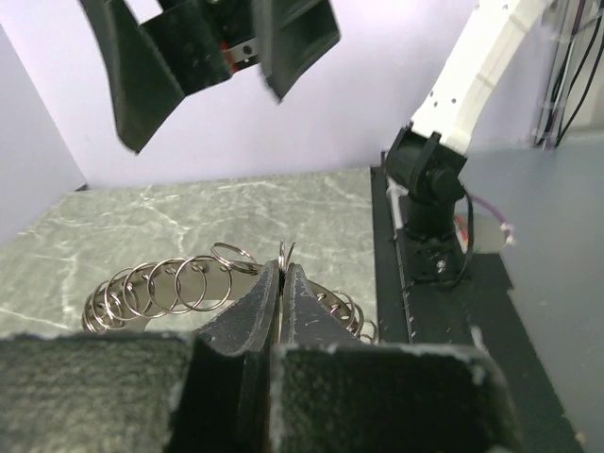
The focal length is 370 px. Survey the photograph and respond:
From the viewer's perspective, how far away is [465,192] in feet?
1.503

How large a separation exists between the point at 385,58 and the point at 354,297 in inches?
17.92

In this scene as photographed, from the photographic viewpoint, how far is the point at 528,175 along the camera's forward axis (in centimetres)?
61.6

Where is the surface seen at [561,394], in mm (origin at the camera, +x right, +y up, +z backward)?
(229, -145, -321)

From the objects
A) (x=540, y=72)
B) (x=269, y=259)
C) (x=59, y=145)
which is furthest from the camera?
(x=59, y=145)

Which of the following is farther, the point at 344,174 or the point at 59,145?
the point at 59,145

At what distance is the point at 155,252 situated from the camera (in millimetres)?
606

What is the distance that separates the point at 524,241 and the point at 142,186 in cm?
74.1

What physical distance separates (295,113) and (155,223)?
1.137 ft

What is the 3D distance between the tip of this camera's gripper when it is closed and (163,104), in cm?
14.9

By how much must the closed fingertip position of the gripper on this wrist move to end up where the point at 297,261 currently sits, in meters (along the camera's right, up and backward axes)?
(0.002, -0.030, -0.380)

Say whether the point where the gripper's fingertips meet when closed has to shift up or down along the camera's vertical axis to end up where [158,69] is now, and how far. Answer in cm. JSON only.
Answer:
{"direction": "up", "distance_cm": 11.8}

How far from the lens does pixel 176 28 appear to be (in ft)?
0.742

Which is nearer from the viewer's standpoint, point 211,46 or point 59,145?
point 211,46

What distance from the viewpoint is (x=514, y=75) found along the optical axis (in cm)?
65.6

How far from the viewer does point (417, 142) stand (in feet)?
1.454

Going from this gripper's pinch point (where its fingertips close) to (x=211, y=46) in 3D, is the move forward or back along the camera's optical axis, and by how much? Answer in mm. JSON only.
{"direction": "forward", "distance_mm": 82}

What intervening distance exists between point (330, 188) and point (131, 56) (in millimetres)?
502

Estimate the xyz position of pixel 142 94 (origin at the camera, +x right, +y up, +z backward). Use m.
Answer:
(-0.091, 0.078, -0.213)

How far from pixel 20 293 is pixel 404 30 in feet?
2.514

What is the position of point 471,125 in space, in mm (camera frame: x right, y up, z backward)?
(197, 119, -425)

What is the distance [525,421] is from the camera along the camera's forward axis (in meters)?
0.307

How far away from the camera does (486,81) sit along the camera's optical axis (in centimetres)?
40.6

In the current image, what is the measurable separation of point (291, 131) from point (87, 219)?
449 millimetres

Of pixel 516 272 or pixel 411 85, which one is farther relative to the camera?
pixel 411 85

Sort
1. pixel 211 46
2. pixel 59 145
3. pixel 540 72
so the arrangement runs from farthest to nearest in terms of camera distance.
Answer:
pixel 59 145 > pixel 540 72 > pixel 211 46

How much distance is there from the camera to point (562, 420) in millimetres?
304
